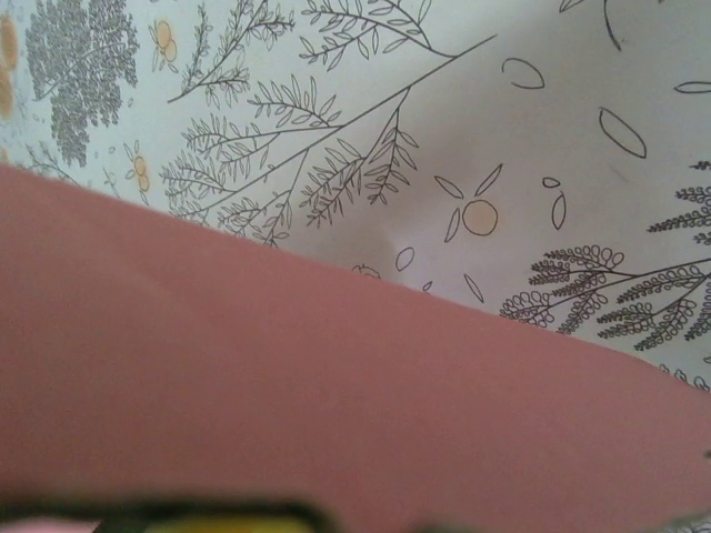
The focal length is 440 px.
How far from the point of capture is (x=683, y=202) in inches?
3.29

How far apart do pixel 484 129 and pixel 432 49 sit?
0.080ft

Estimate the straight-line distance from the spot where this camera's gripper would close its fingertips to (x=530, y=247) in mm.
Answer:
57

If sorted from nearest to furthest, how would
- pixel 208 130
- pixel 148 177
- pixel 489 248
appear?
pixel 489 248 → pixel 208 130 → pixel 148 177

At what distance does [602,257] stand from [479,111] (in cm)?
4.4

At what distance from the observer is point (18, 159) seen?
30.8 cm

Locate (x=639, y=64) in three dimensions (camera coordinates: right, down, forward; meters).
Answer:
(0.054, -0.039, 0.083)

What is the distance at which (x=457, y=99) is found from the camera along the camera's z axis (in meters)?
0.106

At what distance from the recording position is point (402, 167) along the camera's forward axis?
120 mm

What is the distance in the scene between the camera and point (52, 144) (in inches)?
10.47

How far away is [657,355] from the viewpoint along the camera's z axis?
0.302 feet

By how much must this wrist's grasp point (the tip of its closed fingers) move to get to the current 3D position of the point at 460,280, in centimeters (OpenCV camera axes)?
(2.6, -3.2, 2.3)

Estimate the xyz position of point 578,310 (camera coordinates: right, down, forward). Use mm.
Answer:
(51, 10, 100)

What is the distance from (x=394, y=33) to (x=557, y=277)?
0.074 metres

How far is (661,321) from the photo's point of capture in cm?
9.0

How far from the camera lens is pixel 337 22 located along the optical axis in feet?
0.402

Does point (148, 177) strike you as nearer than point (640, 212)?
No

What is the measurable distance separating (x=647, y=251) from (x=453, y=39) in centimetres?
6.5

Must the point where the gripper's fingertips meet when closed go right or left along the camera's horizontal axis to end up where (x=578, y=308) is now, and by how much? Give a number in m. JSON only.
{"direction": "right", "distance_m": 0.049}

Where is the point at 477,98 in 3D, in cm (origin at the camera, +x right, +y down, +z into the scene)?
(2.8, -4.0, 10.4)

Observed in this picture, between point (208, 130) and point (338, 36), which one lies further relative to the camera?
point (208, 130)

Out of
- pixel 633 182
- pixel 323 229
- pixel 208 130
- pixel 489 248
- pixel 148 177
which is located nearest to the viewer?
pixel 633 182

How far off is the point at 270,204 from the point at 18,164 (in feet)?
0.884

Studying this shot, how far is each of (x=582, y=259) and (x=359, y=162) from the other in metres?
0.066

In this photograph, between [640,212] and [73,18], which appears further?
[73,18]

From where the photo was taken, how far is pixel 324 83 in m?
0.130
